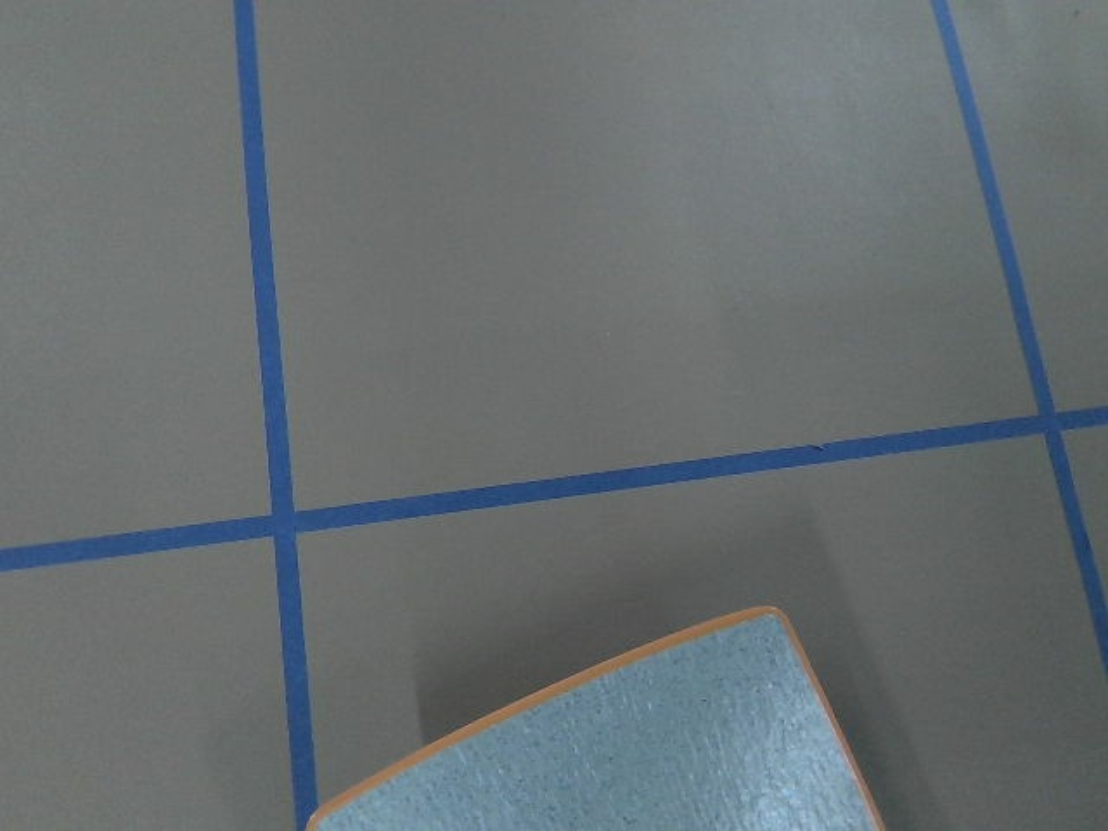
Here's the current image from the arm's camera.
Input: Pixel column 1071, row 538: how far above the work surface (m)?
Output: Approximately 0.000 m.
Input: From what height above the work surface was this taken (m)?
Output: Approximately 0.396 m.
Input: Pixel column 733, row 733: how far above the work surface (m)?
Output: Approximately 0.051 m.
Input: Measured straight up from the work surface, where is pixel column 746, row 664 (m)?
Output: Approximately 0.059 m.
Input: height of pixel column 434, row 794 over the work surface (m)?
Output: Approximately 0.059 m.
